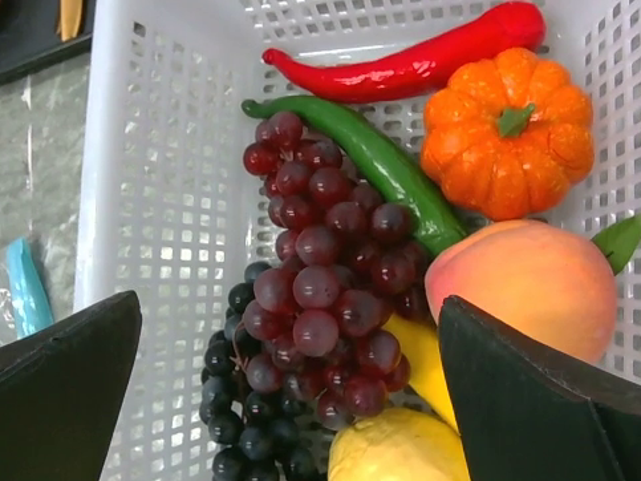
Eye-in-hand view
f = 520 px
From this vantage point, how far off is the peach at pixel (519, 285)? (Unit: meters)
0.213 meters
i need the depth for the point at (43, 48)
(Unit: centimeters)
40.1 centimeters
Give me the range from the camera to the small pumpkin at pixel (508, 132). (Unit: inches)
9.2 inches
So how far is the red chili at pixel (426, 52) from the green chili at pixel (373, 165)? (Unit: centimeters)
6.5 centimeters
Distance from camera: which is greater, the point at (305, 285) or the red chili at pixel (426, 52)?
the red chili at pixel (426, 52)
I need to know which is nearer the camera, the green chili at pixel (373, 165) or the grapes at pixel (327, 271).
the grapes
